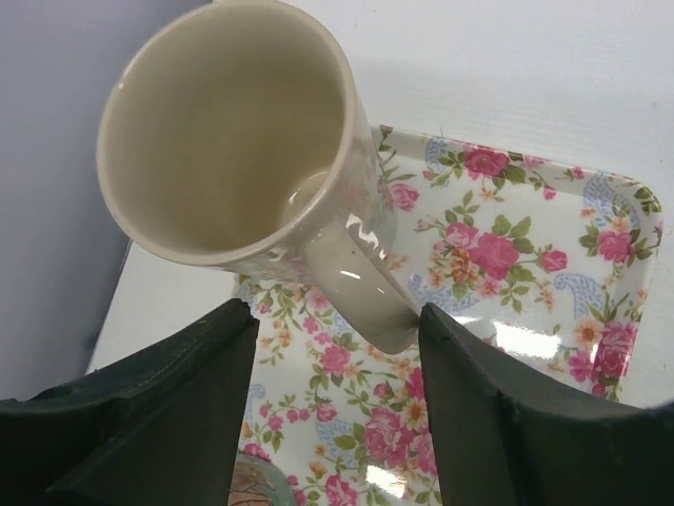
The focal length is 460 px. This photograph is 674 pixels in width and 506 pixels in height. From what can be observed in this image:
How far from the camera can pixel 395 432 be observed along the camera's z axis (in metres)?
0.247

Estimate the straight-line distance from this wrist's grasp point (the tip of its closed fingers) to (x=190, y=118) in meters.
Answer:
0.094

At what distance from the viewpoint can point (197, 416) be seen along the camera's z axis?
0.096 metres

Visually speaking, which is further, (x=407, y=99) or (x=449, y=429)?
(x=407, y=99)

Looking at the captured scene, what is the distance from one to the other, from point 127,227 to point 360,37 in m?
0.223

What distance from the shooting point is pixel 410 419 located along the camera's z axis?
0.808 feet

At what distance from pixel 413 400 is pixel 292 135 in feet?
0.503

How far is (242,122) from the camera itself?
0.652 feet

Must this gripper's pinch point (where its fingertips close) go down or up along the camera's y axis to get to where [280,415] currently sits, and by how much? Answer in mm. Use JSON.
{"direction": "down", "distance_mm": 77}

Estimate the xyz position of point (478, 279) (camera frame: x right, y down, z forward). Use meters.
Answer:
(0.078, 0.015, 0.250)

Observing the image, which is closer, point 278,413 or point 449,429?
point 449,429

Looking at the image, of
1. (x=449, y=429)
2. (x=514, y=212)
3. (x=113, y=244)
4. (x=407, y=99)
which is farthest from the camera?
(x=113, y=244)

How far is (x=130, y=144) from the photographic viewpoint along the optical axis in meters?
0.155

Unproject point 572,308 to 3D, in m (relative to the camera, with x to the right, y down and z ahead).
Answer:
(0.123, 0.029, 0.234)

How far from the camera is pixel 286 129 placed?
0.216 m

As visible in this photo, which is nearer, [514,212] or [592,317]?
[592,317]

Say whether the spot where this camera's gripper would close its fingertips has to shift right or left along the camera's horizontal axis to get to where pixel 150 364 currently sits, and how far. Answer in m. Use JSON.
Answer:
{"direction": "left", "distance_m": 0.036}

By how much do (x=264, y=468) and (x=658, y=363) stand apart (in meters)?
0.215

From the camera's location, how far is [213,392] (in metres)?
0.106

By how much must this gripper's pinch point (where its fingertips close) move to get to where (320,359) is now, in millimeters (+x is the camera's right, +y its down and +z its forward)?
(-8, 44, 117)

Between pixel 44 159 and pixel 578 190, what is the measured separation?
321mm

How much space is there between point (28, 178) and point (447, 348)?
29.2cm

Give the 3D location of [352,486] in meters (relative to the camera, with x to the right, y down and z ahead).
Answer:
(0.009, 0.129, 0.249)

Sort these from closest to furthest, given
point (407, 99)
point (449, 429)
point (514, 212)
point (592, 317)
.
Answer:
point (449, 429)
point (592, 317)
point (514, 212)
point (407, 99)

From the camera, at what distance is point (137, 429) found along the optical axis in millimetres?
71

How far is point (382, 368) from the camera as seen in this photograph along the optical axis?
0.256 meters

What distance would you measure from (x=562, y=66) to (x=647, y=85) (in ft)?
0.148
